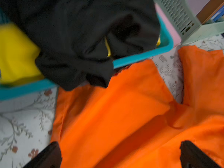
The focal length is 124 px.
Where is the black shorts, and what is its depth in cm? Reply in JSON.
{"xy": [76, 24], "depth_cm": 15.9}
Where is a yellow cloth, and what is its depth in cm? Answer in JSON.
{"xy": [9, 52], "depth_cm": 16.1}
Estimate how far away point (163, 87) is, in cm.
35.5
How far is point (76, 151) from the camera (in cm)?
23.3
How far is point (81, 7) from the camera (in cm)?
15.8
